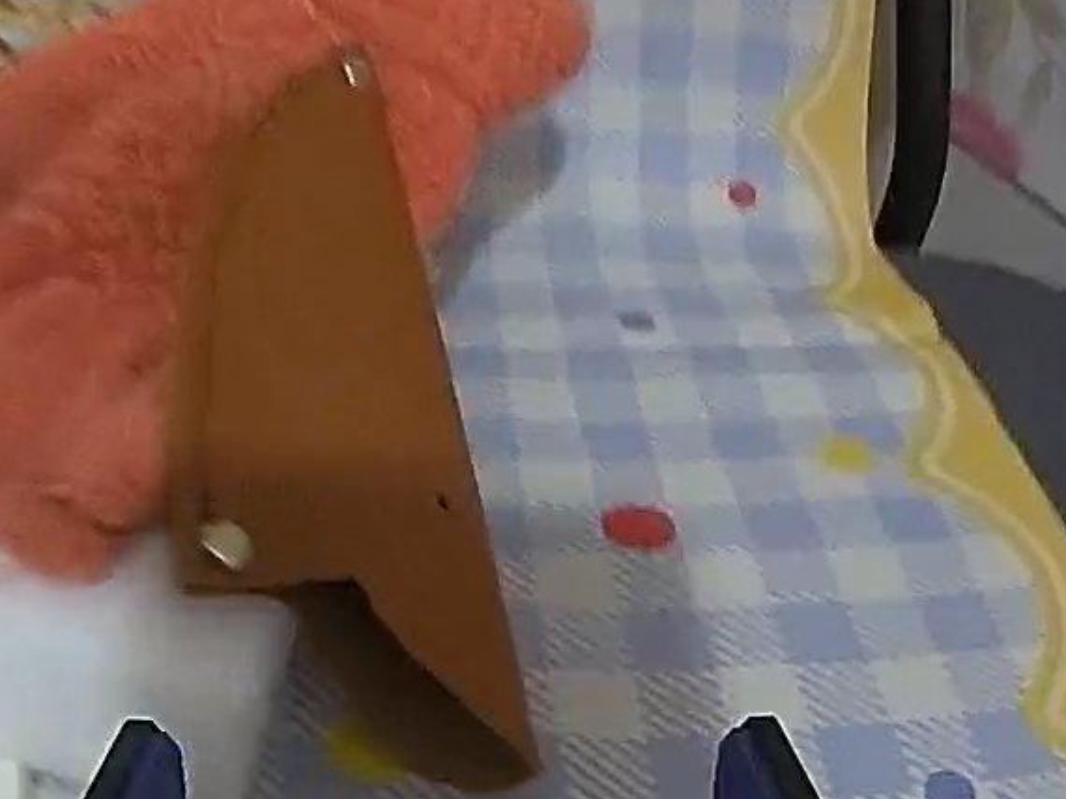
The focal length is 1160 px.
**In a vertically flipped version of this photo, is the brown card stand at 361,421 on the right or left?**
Left.

**Rejecting the object shown higher in the frame, which of the orange glove or the white foam block at 62,665 would be chosen?**
The white foam block.

**In a per-half count of items, which half's total, right or left, does the white foam block at 62,665 not add to?**
Right.

